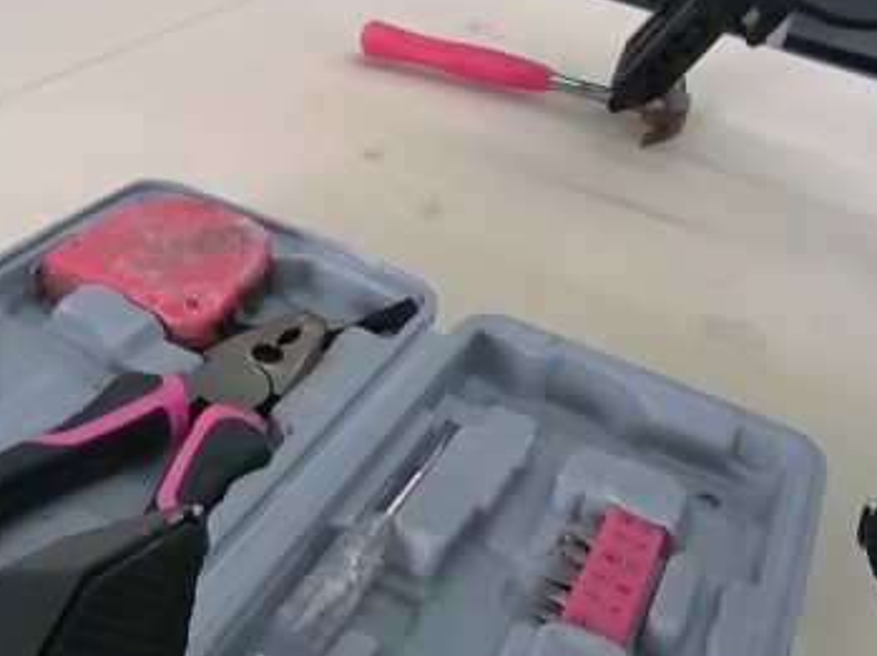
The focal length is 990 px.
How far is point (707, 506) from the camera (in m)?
0.279
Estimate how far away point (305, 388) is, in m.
0.277
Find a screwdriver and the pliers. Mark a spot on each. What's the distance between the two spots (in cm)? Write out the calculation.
Screwdriver: at (327, 594), depth ≈ 22.5 cm
Pliers: at (209, 410), depth ≈ 25.6 cm
Offset in the image plane ≈ 5.6 cm
Depth offset = 25.6 - 22.5 = 3.1 cm
Total distance = √(offset in the image plane² + depth offset²) = √(5.6² + 3.1²) = 6.4 cm
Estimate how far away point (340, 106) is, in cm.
47.4
